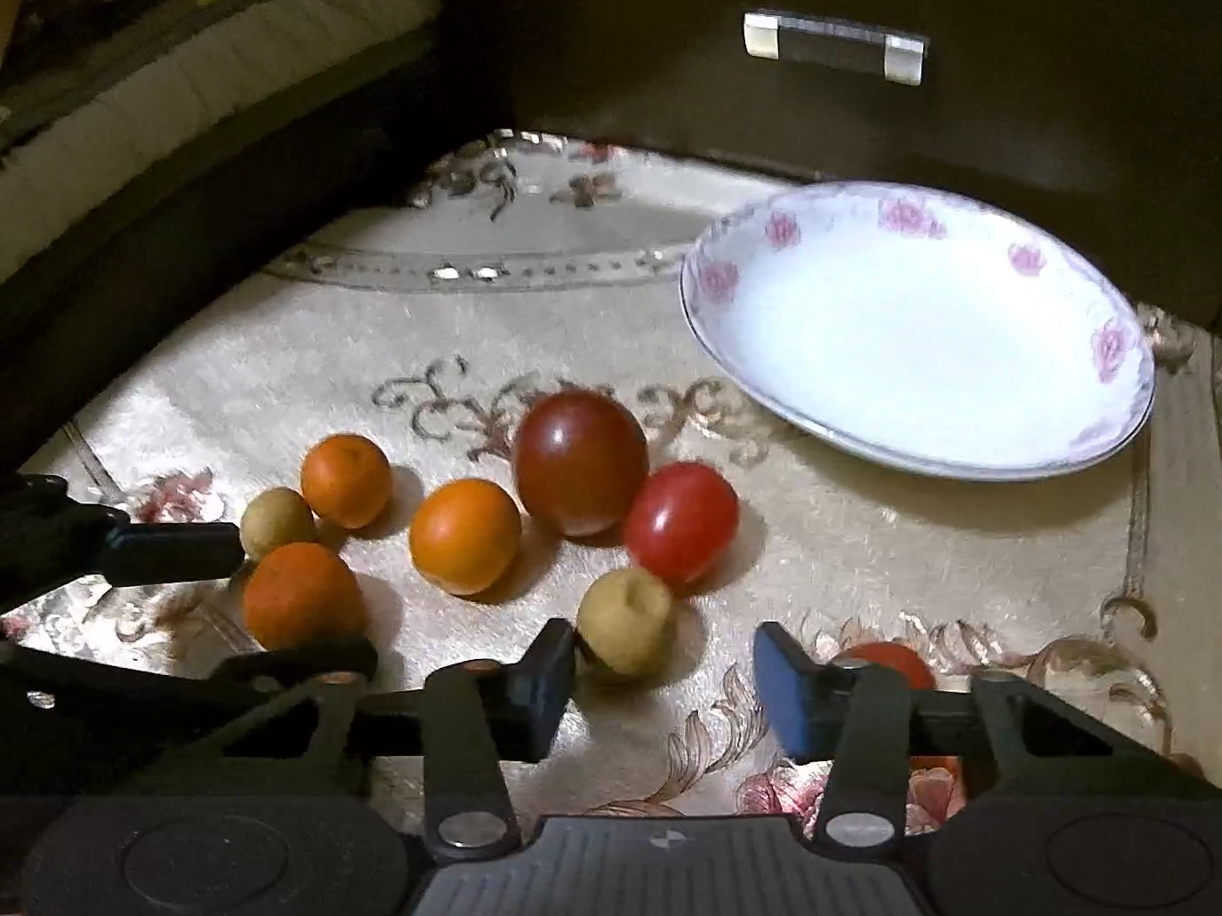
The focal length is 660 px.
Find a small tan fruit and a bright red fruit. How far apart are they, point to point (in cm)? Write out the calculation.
Small tan fruit: at (624, 614), depth ~ 15.6 cm
Bright red fruit: at (684, 518), depth ~ 17.4 cm
Difference across the image ~ 2.6 cm
Depth difference = 17.4 - 15.6 = 1.8 cm
Distance = sqrt(difference across the image**2 + depth difference**2) = sqrt(2.6**2 + 1.8**2) = 3.2 cm
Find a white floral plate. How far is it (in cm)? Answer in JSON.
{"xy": [921, 329], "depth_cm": 25.0}
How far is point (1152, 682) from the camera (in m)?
0.150
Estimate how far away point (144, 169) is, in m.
0.238
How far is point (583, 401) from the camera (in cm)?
18.5
